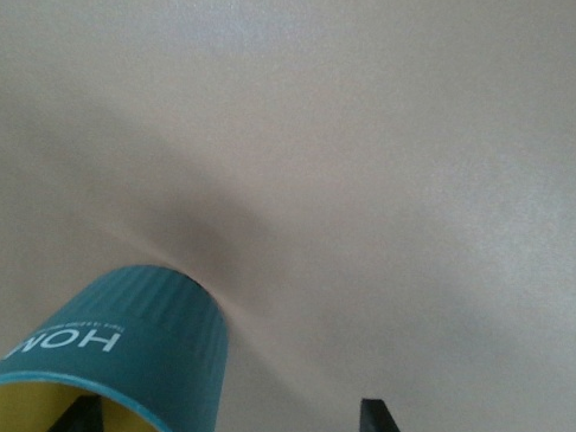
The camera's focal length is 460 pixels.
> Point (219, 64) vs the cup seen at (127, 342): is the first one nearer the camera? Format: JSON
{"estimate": false}
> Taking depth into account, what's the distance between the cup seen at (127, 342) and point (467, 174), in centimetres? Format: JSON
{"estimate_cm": 14.5}
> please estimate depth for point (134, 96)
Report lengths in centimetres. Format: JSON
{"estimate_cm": 18.2}
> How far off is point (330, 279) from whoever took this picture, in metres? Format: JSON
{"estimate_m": 0.201}
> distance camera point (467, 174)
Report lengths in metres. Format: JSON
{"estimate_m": 0.191}
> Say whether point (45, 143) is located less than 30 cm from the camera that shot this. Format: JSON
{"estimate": true}
